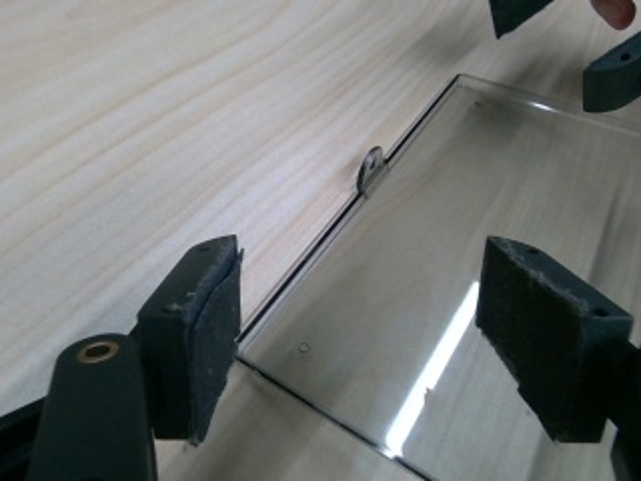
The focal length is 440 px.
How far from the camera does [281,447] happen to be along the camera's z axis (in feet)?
0.403

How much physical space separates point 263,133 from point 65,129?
0.073 metres

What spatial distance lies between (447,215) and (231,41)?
0.127 meters

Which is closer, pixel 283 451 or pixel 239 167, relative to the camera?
pixel 283 451

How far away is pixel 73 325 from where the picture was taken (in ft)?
0.413

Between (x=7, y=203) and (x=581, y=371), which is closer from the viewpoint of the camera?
(x=581, y=371)

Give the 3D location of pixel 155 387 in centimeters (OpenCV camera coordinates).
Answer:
(-2.7, 2.4, 7.1)

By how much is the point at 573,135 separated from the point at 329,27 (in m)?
0.142

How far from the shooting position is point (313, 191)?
0.170 meters

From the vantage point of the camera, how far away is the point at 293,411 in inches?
5.06

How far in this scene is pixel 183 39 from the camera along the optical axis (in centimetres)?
19.5

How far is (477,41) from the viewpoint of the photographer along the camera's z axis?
0.830 feet

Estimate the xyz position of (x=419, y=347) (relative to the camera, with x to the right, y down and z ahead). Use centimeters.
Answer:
(3.4, 3.7, 14.8)

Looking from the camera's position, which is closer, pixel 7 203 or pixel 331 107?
pixel 7 203

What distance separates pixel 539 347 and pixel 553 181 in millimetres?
157

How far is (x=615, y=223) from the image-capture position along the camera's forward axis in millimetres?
204

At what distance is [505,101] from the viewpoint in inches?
9.09

